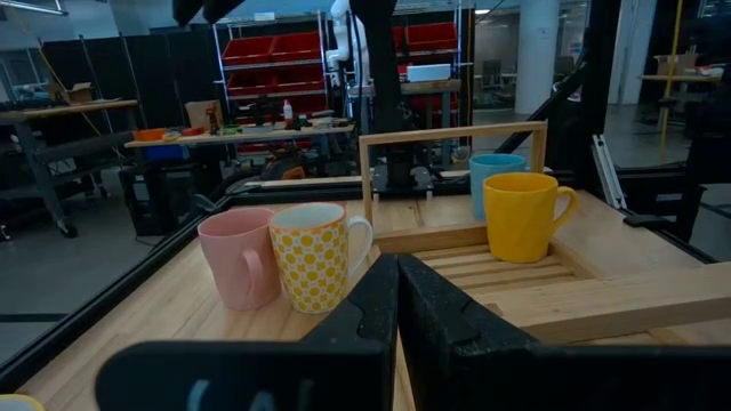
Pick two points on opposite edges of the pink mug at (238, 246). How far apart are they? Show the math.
True size ≈ 12.2 cm
Opposite edges: (236, 209), (242, 308)
Apparent size = √((242 - 236)² + (308 - 209)²) = 99 px
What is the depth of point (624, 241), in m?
0.524
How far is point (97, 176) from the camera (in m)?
3.981
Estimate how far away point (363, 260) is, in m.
0.512
